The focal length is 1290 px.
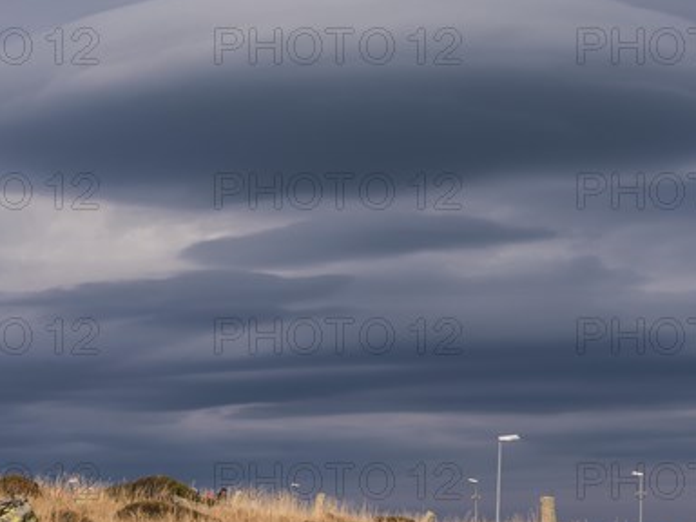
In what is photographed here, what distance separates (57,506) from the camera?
2841cm

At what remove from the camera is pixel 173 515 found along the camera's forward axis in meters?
28.4

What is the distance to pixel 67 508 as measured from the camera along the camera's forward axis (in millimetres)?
27930

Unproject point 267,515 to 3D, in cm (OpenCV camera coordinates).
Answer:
(-203, 643, 3272)

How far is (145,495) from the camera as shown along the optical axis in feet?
112

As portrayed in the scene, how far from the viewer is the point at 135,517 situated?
27852 millimetres

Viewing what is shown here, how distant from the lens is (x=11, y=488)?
3140 cm

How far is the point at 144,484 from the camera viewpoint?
116 ft

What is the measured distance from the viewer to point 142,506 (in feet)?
94.4

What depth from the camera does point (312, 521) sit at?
31.6 meters
